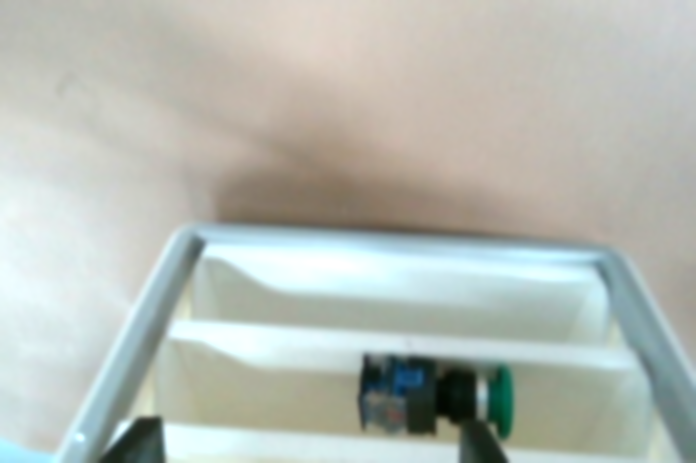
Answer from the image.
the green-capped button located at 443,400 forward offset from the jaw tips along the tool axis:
9 centimeters
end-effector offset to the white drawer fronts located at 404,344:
right: 4 centimeters, up: 1 centimeter, forward: 10 centimeters
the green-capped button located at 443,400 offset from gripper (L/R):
right: 6 centimeters
